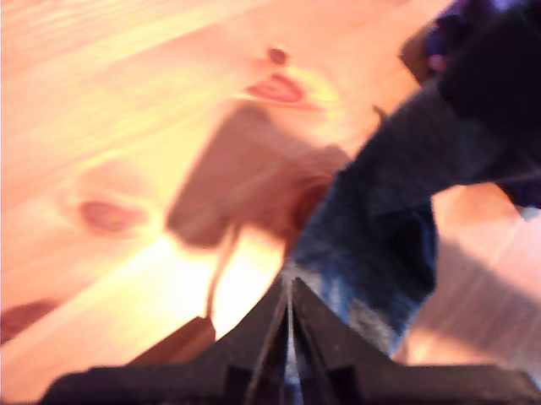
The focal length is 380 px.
Is it the case that the spot at pixel [286, 267] is closer to the camera than the spot at pixel [229, 337]?
No
Distance to the spot at pixel [52, 159] exceeds distance to the spot at pixel [483, 159] by how much? Round it.
3 centimetres
How far is the spot at pixel [46, 178] from me, looking through this camera? Round it.
17 centimetres
Now find how far the spot at pixel [229, 337] is from the spot at pixel [183, 40]. Round it.
20 centimetres
